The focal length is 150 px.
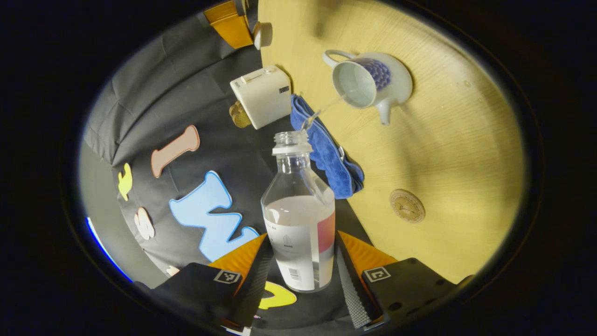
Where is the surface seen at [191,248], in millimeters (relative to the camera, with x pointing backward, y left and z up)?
(-421, 457, -383)

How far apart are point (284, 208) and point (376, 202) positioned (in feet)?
1.14

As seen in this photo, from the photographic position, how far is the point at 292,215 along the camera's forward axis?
9.4 cm

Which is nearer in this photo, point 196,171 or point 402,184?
point 402,184

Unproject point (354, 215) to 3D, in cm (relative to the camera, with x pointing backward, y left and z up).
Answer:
(-53.5, -22.6, -20.8)

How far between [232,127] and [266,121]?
0.15 metres

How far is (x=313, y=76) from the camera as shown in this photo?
29.8cm

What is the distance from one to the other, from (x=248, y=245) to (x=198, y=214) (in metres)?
0.49

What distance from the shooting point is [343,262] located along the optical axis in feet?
0.27

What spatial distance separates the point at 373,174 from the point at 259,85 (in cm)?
39.4

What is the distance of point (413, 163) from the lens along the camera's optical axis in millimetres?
188

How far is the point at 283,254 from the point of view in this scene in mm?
102

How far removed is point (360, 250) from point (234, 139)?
55.0cm

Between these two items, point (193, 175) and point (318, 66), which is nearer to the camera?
point (318, 66)

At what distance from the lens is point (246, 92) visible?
0.33m

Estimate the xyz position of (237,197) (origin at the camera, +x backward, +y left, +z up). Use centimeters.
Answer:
(-47.4, 21.0, -10.7)

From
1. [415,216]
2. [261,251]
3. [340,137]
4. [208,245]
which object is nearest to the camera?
[261,251]

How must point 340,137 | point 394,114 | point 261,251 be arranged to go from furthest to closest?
1. point 340,137
2. point 394,114
3. point 261,251

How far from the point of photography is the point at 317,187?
0.347 ft

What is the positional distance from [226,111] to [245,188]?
0.38 metres

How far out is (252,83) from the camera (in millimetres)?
326

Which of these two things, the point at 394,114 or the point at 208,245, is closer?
the point at 394,114

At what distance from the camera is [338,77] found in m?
0.10
